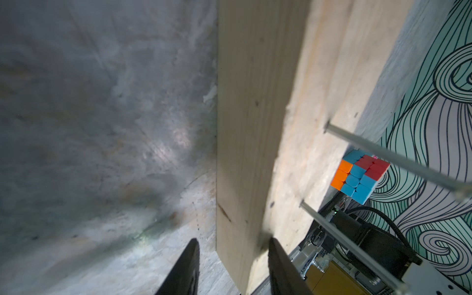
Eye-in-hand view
Please tell me if, in the camera image, the end effector must shift up or down to be aimed at the plank at (335,52). Return JSON. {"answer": "up"}
Figure out the distance from the fingertips to the block at (353,180). Answer in millimeters. Return JSON. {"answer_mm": 265}
Sideways move to line up with the plank at (335,52), please. Answer in millimeters. Return JSON. Count left as positive. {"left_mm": -32}
